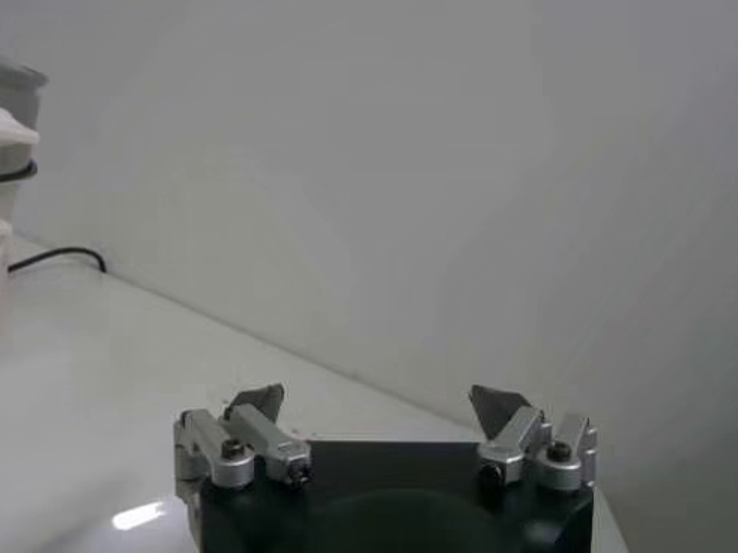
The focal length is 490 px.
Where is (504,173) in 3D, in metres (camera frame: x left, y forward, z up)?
(-0.133, 0.490, 0.102)

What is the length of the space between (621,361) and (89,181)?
650mm

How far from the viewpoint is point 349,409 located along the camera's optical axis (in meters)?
0.50

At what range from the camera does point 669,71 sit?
0.44m

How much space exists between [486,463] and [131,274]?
57.8 centimetres

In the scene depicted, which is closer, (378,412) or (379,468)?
(379,468)

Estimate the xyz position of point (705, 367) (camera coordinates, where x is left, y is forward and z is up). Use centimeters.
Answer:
(-32.2, 47.6, -8.7)

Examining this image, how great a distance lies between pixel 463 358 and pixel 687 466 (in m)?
0.24

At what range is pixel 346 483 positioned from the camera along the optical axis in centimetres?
14.5

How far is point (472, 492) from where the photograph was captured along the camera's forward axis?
0.14m

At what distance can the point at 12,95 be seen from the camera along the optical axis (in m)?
0.31

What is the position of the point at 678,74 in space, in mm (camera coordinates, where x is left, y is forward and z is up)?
(-275, 443, 180)

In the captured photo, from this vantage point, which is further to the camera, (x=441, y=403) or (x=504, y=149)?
(x=441, y=403)

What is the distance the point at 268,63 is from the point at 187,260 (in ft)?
0.81

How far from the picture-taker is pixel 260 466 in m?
0.15

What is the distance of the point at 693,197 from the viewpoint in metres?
0.46

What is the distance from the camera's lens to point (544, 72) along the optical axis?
468mm

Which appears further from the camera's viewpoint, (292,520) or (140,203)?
(140,203)

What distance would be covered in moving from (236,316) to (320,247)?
5.43 inches

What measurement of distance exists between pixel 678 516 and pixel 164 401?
517mm

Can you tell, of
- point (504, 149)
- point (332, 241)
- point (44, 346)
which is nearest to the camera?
point (44, 346)

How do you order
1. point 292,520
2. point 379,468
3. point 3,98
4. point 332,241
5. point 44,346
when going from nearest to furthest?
point 292,520 → point 379,468 → point 3,98 → point 44,346 → point 332,241

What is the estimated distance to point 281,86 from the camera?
53.7 cm
